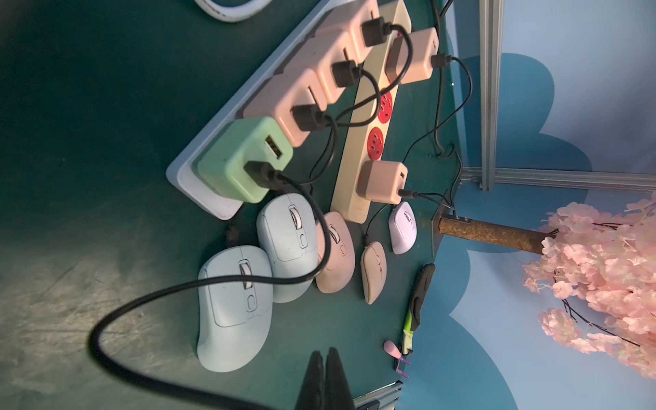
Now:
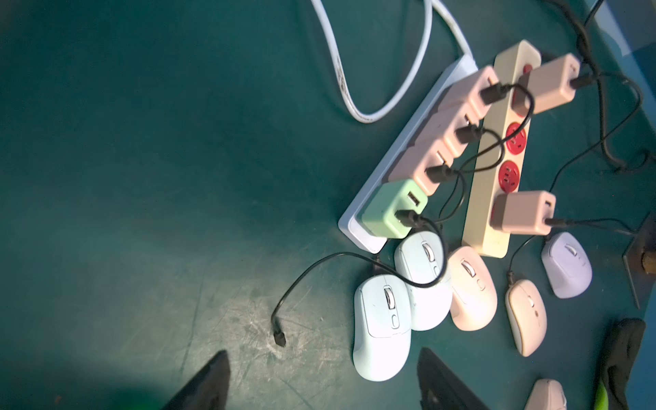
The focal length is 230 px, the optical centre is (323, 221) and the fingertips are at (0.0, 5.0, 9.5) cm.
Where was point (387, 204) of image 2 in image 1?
[234, 150]
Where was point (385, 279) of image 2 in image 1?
[242, 252]
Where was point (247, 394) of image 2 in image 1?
out of view
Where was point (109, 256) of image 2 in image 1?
out of view
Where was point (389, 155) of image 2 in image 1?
[250, 83]
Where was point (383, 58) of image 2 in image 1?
out of view
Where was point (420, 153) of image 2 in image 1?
[287, 84]
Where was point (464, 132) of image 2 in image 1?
[342, 69]
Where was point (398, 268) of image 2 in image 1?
[260, 237]
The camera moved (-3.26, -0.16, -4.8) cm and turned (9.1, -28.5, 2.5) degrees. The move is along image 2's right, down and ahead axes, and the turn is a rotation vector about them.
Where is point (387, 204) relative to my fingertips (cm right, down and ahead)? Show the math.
Match in image 1: (234, 150)
Lens distortion: small
With the camera's turn undone = (234, 150) rotated by (-9.1, 28.5, -2.5) degrees = (352, 193)
Disparity in x = 352 − 387 = -35 px
Pixels from centre = 352 − 323 = 29 px
Depth = (focal length × move right − pixels from centre × move ahead) ÷ disparity = (230 × (-3.26) − 29 × (-4.8)) ÷ (-35) = (-749.8 − (-139.2)) ÷ (-35) = -610.6 ÷ (-35) = 17.4 cm
Right of the camera = (x − centre x) × depth ÷ focal length = (387 − 323) × 17.4 ÷ 230 = 4.8 cm
Down from the camera = (y − centre y) × depth ÷ focal length = (204 − 221) × 17.4 ÷ 230 = -1.3 cm
Offset = (right, down, depth) − fingertips = (4.8, -1.3, 17.4) − (0.0, 5.0, 9.5) = (4.8, -6.3, 7.9) cm
If I closed now, would that point be between the fingertips? no
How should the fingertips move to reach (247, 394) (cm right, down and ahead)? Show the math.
Match in image 1: out of view, so can't triangulate
Depth by eye ≈ 20.9 cm
Right of the camera ≈ -6.9 cm
Down from the camera ≈ 14.7 cm
Offset = (right, down, depth) − fingertips = (-6.9, 14.7, 20.9) − (0.0, 5.0, 9.5) = (-6.9, 9.7, 11.4) cm
If I closed now, would that point be between the fingertips? no
